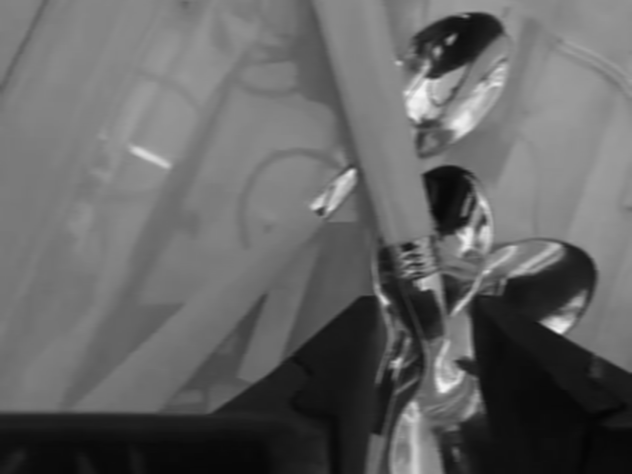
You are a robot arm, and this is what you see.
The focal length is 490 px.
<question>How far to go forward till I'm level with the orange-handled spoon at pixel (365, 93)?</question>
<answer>2.4 cm</answer>
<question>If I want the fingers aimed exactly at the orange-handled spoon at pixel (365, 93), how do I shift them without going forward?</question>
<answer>left 1.3 cm / up 4.5 cm</answer>
